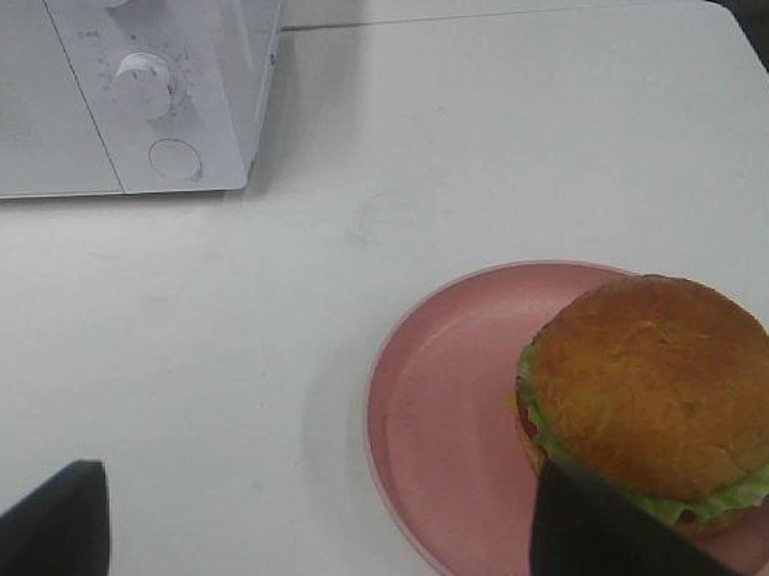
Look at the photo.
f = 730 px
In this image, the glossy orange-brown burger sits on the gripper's right.
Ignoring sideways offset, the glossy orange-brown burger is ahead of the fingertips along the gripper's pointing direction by 6.6 inches.
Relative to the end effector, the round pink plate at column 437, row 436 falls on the right.
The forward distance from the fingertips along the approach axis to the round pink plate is 9.7 inches.
